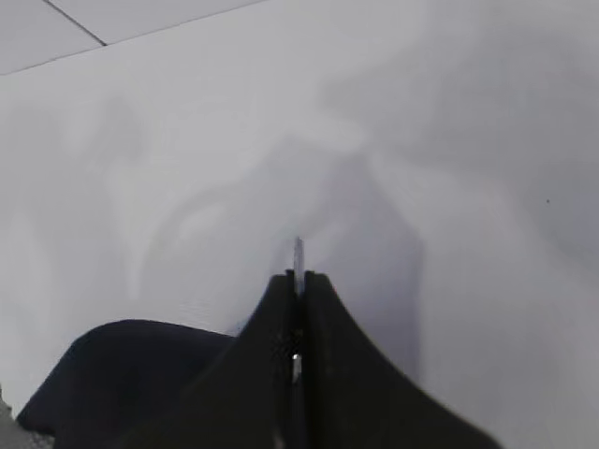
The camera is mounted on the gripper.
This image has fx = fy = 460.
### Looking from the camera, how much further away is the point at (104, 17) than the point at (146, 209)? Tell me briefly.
Close to 6.8 centimetres.

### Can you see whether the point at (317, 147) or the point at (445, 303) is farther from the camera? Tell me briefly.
Probably the point at (317, 147).

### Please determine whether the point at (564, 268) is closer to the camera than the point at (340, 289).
Yes.

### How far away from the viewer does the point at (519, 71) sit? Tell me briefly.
About 31.0 centimetres from the camera.

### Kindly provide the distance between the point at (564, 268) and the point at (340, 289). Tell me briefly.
Estimated: 13.7 centimetres.

